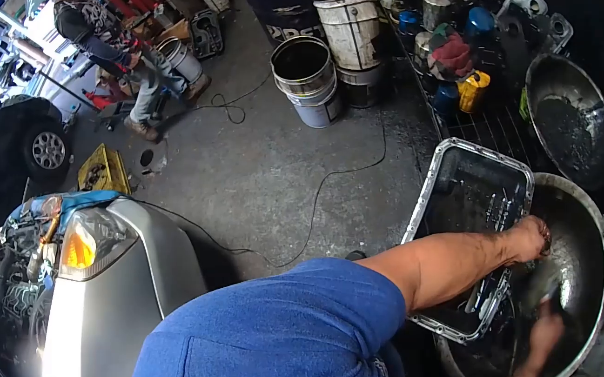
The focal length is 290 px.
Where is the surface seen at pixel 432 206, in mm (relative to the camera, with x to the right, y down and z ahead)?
(297, 41, 598)

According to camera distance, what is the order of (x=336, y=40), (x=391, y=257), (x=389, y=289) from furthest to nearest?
(x=336, y=40)
(x=391, y=257)
(x=389, y=289)

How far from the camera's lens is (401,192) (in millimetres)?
1434

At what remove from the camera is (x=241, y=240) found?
5.174 ft

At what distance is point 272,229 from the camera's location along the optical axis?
1.56 m

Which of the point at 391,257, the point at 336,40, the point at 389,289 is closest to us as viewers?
the point at 389,289

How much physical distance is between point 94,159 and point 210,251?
1443 mm

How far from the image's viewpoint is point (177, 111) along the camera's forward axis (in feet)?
6.76

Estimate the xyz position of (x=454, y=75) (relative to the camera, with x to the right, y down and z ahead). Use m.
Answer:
(0.448, -0.308, 0.686)

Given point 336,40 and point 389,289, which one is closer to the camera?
point 389,289

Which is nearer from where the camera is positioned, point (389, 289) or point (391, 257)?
point (389, 289)

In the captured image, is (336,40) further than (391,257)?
Yes

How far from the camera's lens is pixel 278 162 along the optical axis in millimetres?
1700

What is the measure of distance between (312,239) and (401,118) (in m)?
0.83

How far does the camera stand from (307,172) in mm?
1615

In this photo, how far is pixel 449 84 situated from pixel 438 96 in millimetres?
54

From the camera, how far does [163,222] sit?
1.00 meters

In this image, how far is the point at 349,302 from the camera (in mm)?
218

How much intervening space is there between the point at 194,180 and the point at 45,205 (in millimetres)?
1024

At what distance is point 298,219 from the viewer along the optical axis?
60.75 inches

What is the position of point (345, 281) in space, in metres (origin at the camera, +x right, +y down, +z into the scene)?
(0.041, 0.081, 0.242)

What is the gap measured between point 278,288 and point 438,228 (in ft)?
1.70

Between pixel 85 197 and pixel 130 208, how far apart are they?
226mm
